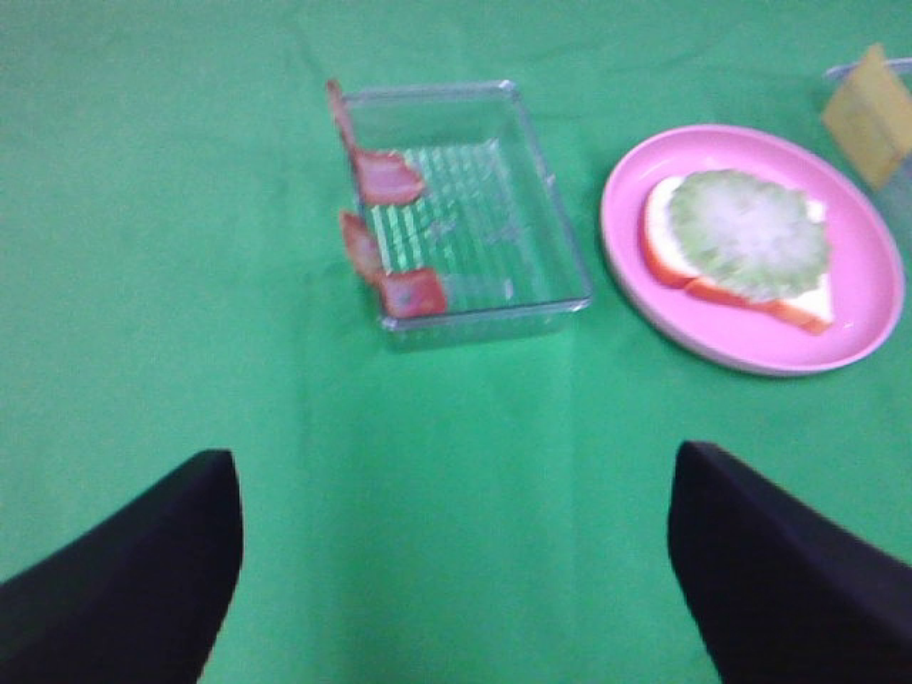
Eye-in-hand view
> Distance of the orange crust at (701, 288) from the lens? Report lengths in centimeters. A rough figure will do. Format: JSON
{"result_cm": 48}
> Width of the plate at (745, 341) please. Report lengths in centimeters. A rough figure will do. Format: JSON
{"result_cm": 21}
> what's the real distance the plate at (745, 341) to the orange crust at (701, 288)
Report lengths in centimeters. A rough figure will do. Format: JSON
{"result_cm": 5}
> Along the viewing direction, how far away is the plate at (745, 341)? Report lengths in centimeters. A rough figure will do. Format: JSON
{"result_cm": 48}
